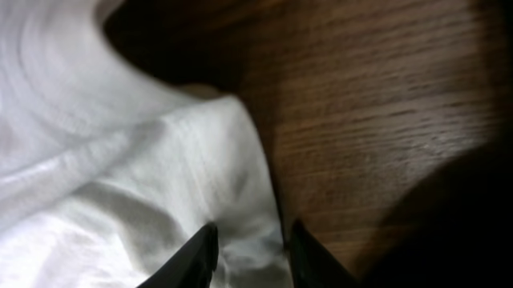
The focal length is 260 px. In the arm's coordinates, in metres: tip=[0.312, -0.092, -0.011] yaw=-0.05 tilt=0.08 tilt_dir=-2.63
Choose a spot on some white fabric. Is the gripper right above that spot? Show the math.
White fabric: at (132, 161)
Where the gripper would land: (253, 237)
Gap right in the image: about -0.041 m
Gap up in the image: about 0.029 m
Image right, in the arm's axes = (cos(yaw), sin(yaw)) = (cos(-0.05), sin(-0.05)) = (0.999, -0.050)
Image up, in the arm's axes = (-sin(yaw), cos(yaw)) = (0.050, 0.999)
Move = gap right * image right + gap up * image up = -0.041 * (0.999, -0.050) + 0.029 * (0.050, 0.999) = (-0.040, 0.031) m
New position = tip + move = (0.312, -0.092) + (-0.040, 0.031) = (0.272, -0.061) m
Length of the move = sqrt((-0.040)^2 + 0.031^2) = 0.051 m
Lined up (within 0.02 m)? 0.051 >= 0.02, so no
